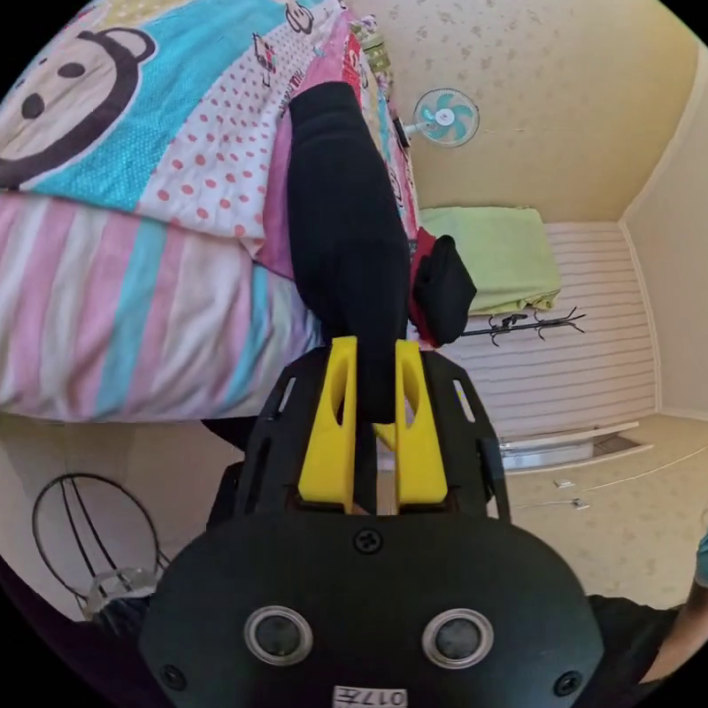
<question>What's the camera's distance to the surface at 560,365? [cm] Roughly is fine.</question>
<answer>about 191 cm</answer>
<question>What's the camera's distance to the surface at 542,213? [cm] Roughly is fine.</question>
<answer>about 192 cm</answer>
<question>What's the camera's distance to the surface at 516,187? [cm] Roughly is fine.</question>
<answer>about 168 cm</answer>
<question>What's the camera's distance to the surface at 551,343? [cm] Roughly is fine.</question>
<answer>about 195 cm</answer>
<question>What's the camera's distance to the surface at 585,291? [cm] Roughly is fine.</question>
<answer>about 183 cm</answer>
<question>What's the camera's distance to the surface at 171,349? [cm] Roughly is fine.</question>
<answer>about 13 cm</answer>
